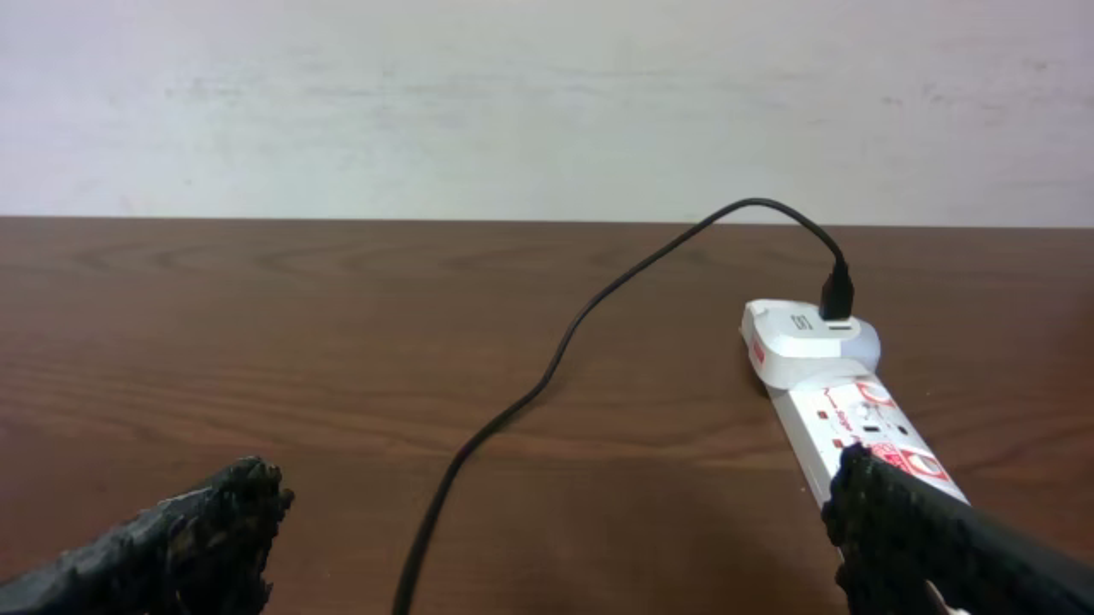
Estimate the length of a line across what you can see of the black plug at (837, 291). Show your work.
True span: about 3.6 cm
Edge pixels: (834, 319), (842, 262)
Span in pixels = sqrt((842 - 834)^2 + (319 - 262)^2) = 58 px
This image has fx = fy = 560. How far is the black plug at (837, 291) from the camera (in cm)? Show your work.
Distance from the camera = focal length * true span / span in pixels = 560 * 3.6 / 58 = 34.8 cm
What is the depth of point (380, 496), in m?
0.309
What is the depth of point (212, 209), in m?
0.646
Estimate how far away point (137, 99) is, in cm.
58.7
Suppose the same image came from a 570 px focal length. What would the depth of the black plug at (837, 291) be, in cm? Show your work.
Distance from the camera = focal length * true span / span in pixels = 570 * 3.6 / 58 = 35.4 cm
